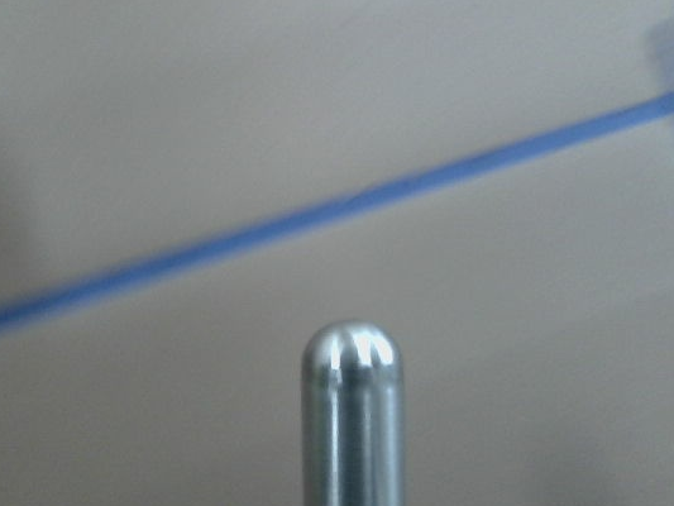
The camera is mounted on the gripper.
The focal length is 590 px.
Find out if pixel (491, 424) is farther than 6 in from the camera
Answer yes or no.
yes
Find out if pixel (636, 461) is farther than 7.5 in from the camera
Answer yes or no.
yes
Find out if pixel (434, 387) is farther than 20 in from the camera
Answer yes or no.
no
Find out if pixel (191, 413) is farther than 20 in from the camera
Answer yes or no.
no
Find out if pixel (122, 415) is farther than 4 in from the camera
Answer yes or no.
yes
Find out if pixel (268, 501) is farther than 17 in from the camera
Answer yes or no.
no
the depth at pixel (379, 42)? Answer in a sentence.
I'd say 10.3 in.
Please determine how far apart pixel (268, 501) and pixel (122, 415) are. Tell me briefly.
~2.7 in
